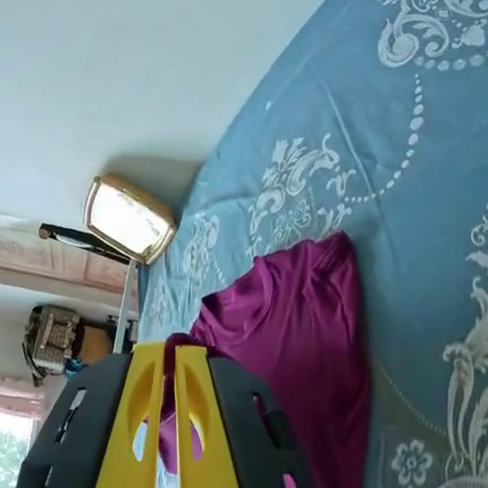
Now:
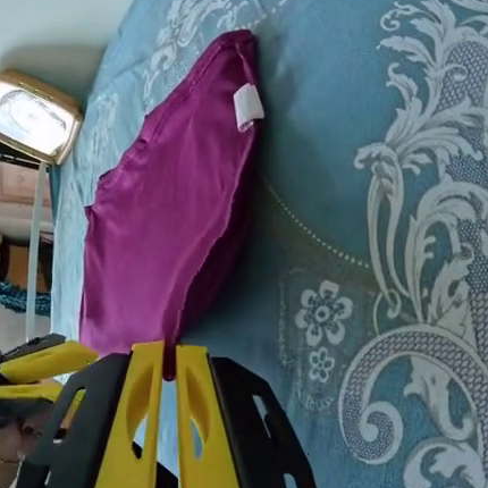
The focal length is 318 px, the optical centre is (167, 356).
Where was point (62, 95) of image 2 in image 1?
[159, 204]
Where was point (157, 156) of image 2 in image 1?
[272, 301]
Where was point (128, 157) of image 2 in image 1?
[238, 288]
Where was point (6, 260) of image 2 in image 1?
[80, 340]
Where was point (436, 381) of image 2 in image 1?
out of view
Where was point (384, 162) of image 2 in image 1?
[462, 360]
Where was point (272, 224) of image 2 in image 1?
[378, 389]
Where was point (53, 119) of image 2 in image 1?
[149, 225]
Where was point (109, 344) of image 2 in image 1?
hidden
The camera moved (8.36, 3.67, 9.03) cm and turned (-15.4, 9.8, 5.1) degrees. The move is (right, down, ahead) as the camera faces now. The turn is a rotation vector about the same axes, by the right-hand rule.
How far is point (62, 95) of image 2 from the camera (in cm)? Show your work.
In image 1: (159, 204)
Lens distortion: too large to triangulate
Depth by eye: about 85.1 cm
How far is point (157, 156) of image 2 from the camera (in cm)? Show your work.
In image 1: (272, 301)
Lens distortion: too large to triangulate
Depth by eye: about 39.3 cm
